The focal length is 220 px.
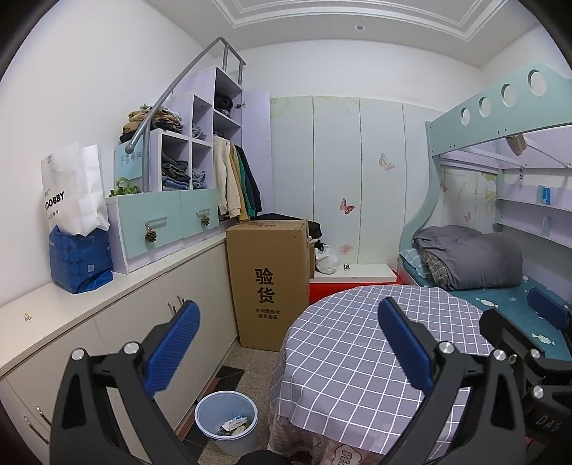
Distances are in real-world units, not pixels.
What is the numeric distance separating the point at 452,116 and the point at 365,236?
124.2 centimetres

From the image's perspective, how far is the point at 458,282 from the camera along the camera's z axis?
105.2 centimetres

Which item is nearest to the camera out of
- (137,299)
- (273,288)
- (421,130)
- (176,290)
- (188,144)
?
(137,299)

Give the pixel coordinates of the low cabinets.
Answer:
(143, 333)

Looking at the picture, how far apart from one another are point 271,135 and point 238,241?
106.9 centimetres

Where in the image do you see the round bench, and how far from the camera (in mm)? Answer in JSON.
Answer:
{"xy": [358, 343], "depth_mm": 427}

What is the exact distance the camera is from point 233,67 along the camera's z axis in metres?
1.65

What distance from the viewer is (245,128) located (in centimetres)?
169.7

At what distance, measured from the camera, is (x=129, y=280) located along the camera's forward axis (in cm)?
61.6

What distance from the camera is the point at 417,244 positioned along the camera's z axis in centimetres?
162.8

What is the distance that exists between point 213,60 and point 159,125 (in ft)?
5.21

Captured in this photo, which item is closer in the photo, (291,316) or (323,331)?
(323,331)

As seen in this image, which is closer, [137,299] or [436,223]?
[137,299]

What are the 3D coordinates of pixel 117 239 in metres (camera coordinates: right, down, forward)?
(-0.636, 0.000, 0.643)

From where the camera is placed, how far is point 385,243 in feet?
5.89

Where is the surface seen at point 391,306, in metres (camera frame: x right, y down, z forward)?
(0.051, 0.033, 0.097)

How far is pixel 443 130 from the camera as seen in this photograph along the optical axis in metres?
1.22

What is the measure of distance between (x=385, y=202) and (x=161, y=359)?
1911mm

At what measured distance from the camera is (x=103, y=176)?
80.8cm
